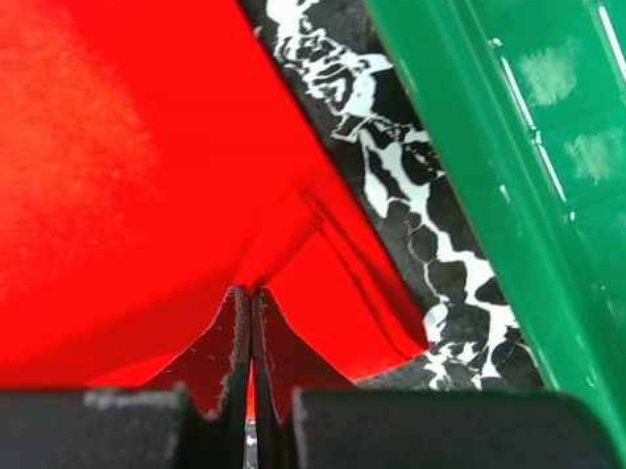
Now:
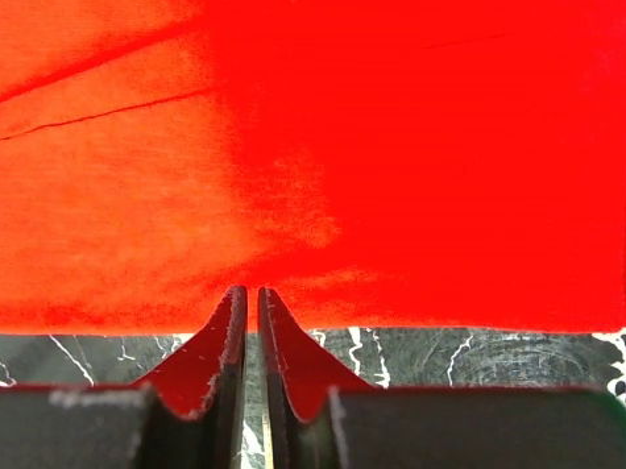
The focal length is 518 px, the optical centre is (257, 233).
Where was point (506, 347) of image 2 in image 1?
hidden
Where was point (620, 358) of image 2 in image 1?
[427, 361]
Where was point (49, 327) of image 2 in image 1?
out of view
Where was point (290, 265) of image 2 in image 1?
[142, 349]
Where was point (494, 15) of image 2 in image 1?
[197, 114]
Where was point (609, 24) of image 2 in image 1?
[280, 99]
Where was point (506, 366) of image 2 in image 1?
hidden
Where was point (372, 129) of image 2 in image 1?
[152, 225]
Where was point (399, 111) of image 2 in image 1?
[165, 205]
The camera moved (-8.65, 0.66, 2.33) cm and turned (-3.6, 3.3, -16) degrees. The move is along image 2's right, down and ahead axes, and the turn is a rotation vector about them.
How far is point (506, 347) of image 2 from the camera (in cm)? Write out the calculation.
Same point in image 1: hidden, so can't triangulate
Depth: about 18.8 cm
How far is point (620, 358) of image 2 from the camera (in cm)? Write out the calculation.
Same point in image 1: (427, 361)
Lens distortion: small
Without the rotation = (427, 361) rotated by (3.6, -3.3, 16) degrees = (357, 362)
Disparity in x = 357 - 620 = -263 px
Pixels from centre = 357 - 257 = 100 px
Depth = (focal length * move right - pixels from centre * move ahead) / disparity = (518 * (-8.65) - 100 * 2.33) / (-263) = (-4480.7 - 233) / (-263) = -4713.7 / (-263) = 17.9 cm
